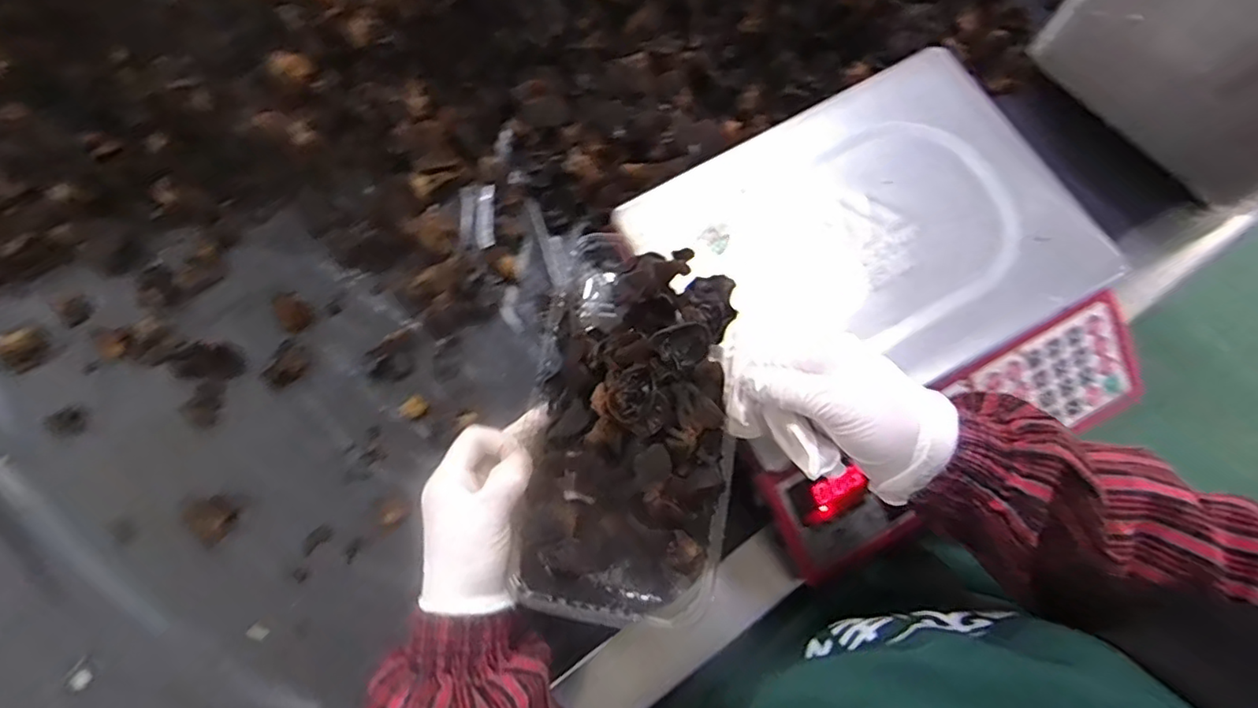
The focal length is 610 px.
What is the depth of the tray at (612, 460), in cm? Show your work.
Opposite edges: (683, 248), (619, 628)
True size: about 23.7 cm
Size in pixels = sqrt((683 - 619)^2 + (628 - 248)^2) = 385 px
Distance = focal length * true size / size in pixels = 610 * 23.7 / 385 = 37.6 cm
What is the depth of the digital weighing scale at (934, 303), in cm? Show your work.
Opposite edges: (616, 211), (1138, 392)
True size: about 41.1 cm
Size in pixels = sqrt((1138 - 616)^2 + (392 - 211)^2) = 552 px
Distance = focal length * true size / size in pixels = 610 * 41.1 / 552 = 45.4 cm
